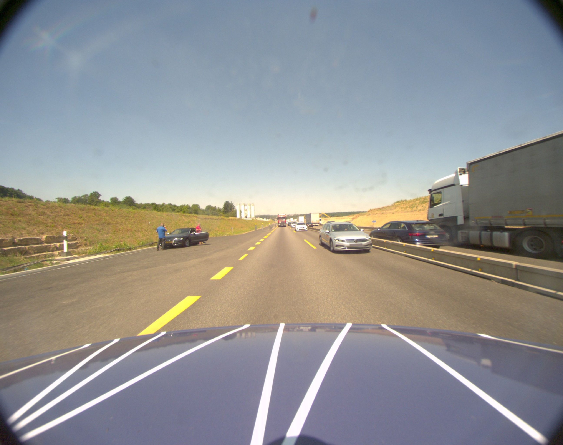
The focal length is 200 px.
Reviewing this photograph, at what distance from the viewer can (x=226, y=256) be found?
10.3 metres

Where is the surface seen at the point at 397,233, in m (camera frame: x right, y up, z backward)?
(5.56, -0.42, -9.60)

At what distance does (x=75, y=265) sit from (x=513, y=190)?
1813cm

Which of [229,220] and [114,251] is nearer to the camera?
[114,251]

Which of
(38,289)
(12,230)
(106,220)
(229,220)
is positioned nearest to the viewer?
(38,289)

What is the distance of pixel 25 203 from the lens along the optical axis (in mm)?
11869

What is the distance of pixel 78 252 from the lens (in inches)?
447

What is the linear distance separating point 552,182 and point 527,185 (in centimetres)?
62

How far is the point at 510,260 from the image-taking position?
23.5 feet

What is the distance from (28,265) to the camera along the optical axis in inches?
328

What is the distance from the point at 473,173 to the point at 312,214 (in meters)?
50.4

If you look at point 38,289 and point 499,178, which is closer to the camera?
point 38,289

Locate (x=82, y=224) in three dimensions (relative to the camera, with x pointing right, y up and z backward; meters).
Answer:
(-13.50, 0.04, -13.33)

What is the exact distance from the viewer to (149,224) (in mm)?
19390

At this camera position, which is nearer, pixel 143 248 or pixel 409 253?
pixel 409 253

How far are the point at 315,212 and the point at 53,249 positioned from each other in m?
53.8

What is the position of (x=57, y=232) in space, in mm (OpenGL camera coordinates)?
(-12837, -461, -11250)

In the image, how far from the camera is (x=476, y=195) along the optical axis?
8.66 metres

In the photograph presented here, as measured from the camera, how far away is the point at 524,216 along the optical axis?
6919 mm

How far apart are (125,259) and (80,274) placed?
3069 mm

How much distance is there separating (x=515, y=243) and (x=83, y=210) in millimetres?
24776

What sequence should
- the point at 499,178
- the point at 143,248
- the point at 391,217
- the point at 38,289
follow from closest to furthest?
the point at 38,289 < the point at 499,178 < the point at 143,248 < the point at 391,217

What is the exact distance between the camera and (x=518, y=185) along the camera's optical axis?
277 inches
